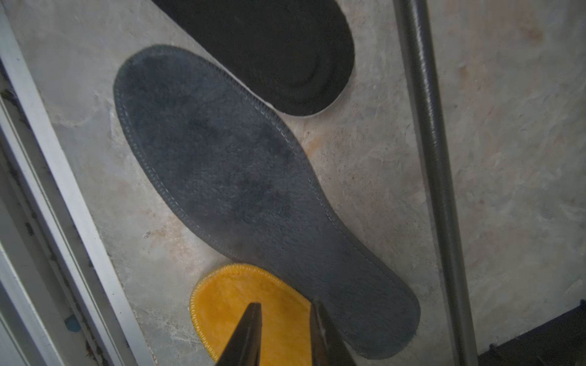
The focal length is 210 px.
Q: How far is the point at x=151, y=13 from me, looking through this camera? Answer in centimeters. Answer in a sentence.
A: The point at x=151, y=13 has a depth from the camera of 11.8 centimeters.
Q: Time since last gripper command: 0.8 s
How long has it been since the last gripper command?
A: It has been 0.8 s since the last gripper command.
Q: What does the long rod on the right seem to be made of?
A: It looks like it's made of metal.
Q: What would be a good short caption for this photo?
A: Shoe insoles on a mottled surface
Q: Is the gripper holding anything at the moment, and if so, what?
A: Nothing clearly held
Q: Of the two, the point at x=422, y=283 and the point at x=66, y=55, which is closest to the camera? Answer in a sentence.
A: Between the point at x=422, y=283 and the point at x=66, y=55, the one closer to the camera is the point at x=66, y=55.
